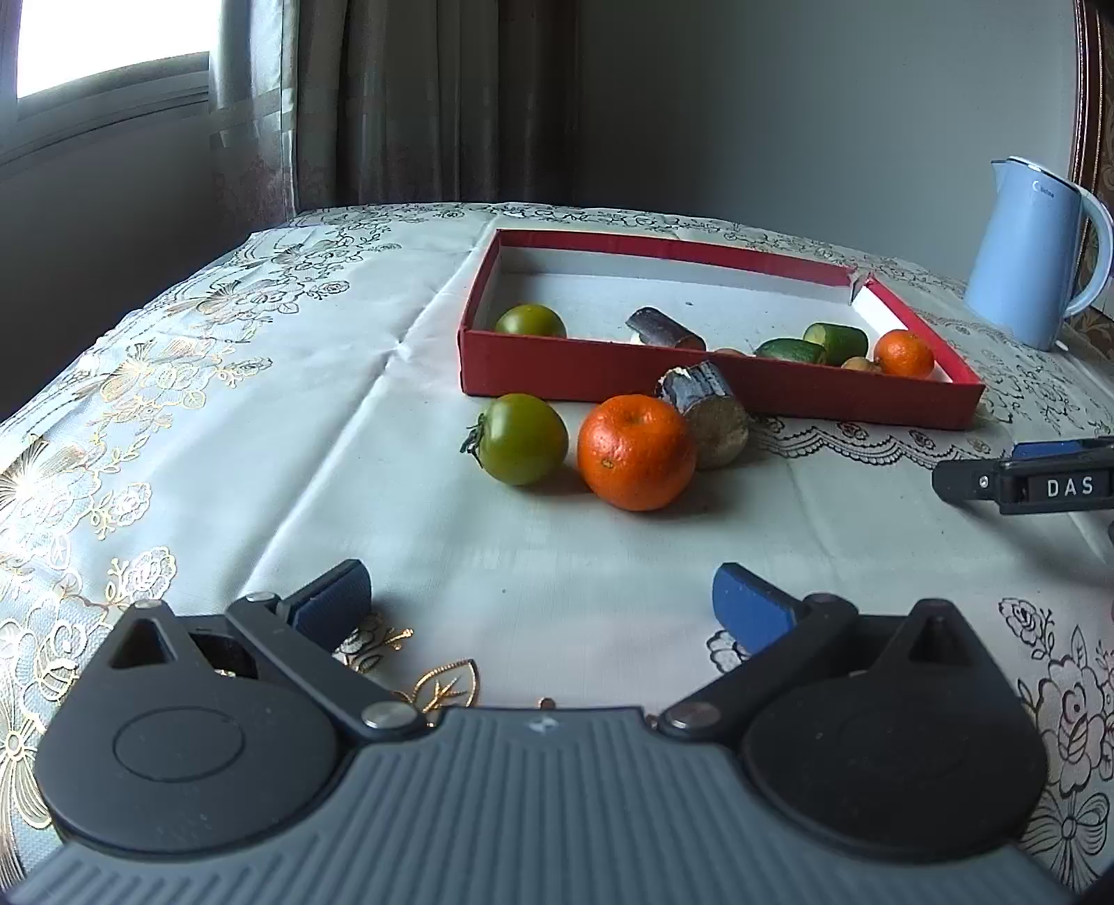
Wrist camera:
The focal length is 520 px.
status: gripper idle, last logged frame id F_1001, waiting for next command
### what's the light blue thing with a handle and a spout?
a jug or kettle

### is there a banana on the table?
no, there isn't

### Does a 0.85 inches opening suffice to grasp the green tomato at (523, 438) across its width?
Nope.

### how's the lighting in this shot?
it's fairly dim, with daylight coming from a very bright, blown-out window at the upper left.

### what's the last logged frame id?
F_1001

